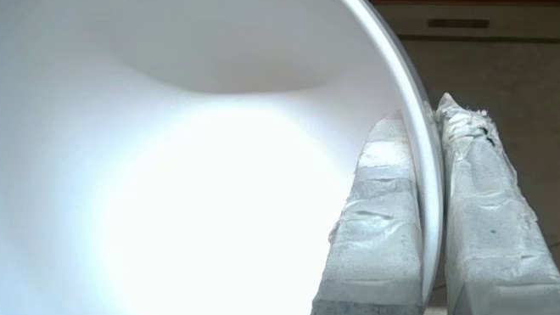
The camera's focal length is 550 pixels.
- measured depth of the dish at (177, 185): 16.6 cm
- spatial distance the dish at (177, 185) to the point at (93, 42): 4.5 cm
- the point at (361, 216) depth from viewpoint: 8.9 cm
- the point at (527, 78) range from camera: 66.5 cm
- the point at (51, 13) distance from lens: 13.2 cm
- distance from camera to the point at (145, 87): 15.8 cm
